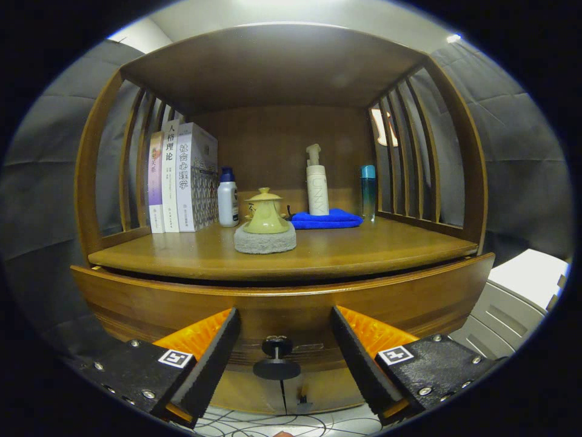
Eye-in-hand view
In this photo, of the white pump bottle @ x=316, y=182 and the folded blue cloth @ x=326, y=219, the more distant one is the white pump bottle.
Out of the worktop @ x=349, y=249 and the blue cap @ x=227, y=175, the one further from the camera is the blue cap.
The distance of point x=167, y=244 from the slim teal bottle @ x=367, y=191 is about 403mm.
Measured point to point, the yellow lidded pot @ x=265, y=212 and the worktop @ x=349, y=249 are 111mm apart.
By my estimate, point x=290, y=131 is 476mm from the camera.
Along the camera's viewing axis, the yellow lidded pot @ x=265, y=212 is 240mm out.
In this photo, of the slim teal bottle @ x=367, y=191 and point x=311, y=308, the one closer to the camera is point x=311, y=308.
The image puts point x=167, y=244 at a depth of 247mm.
